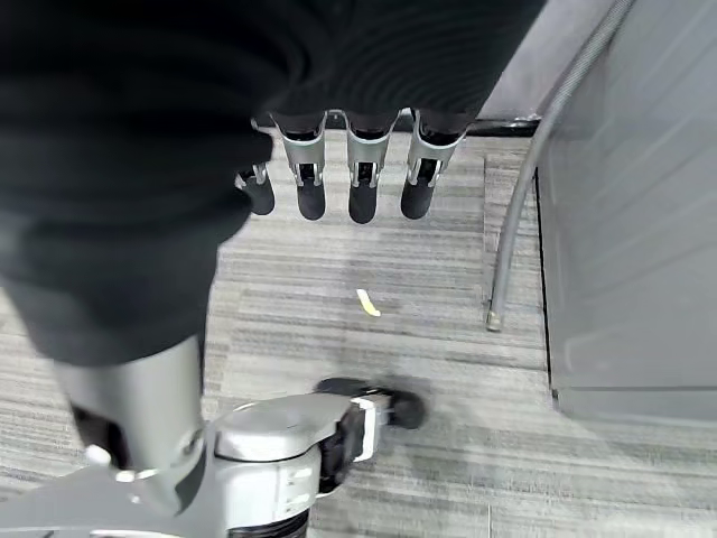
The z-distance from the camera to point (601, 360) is 462mm.
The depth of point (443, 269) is 659mm.
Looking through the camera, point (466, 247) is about 669mm away.
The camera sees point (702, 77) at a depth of 325mm.
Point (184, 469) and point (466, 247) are 657mm apart.
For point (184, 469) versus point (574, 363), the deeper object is point (574, 363).
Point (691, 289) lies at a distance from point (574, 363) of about 226mm.
